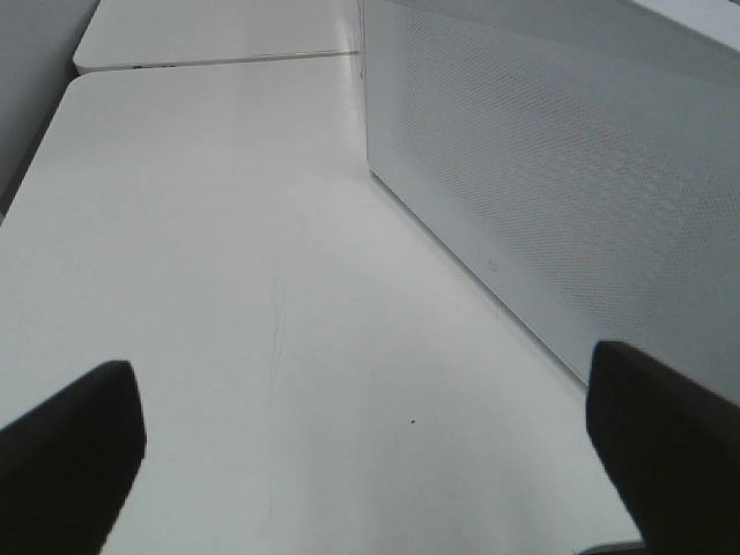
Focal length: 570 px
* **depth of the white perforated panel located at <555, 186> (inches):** 12.7
